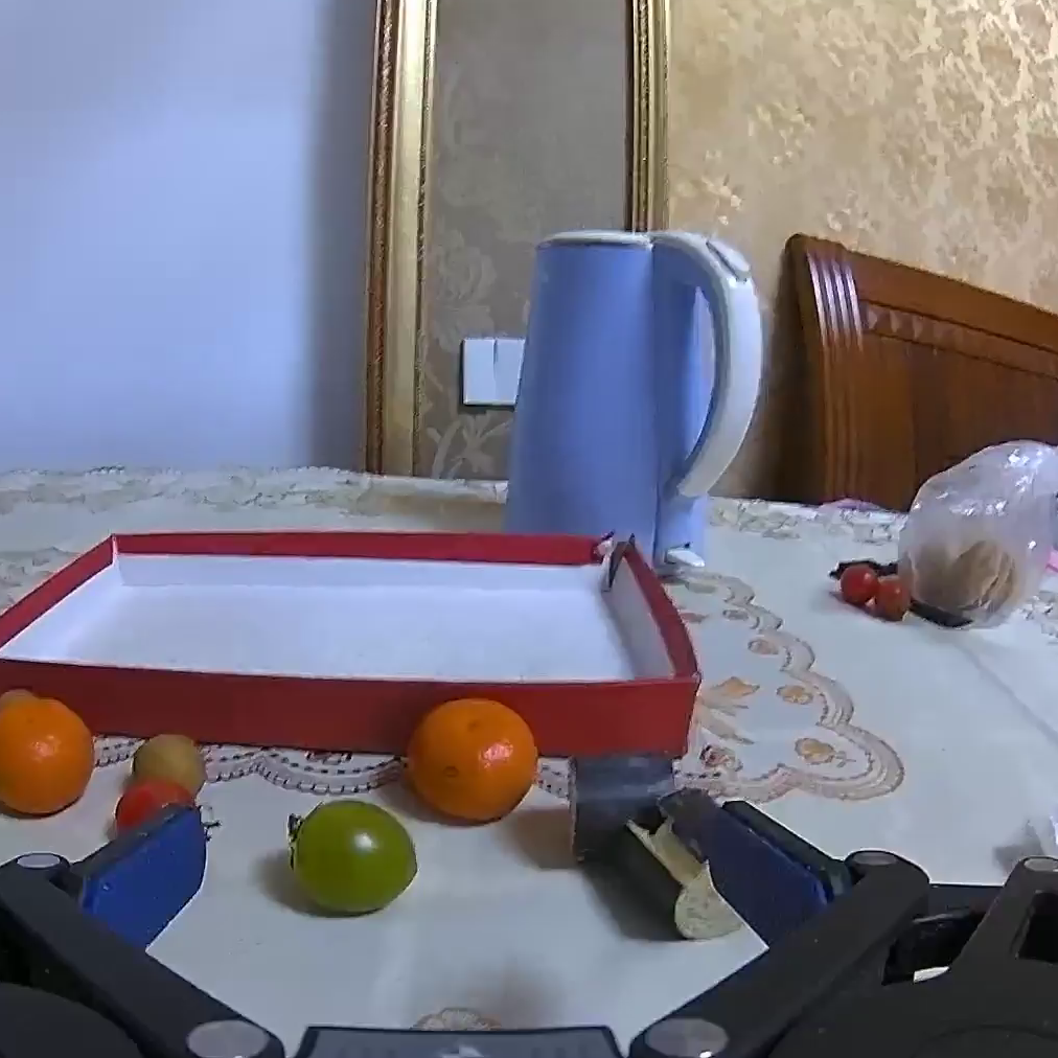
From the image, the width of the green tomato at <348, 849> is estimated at 0.034m.
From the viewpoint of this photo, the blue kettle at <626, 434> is 0.485m away.
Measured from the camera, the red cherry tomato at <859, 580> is 0.475m away.
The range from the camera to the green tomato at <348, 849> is 0.209m.
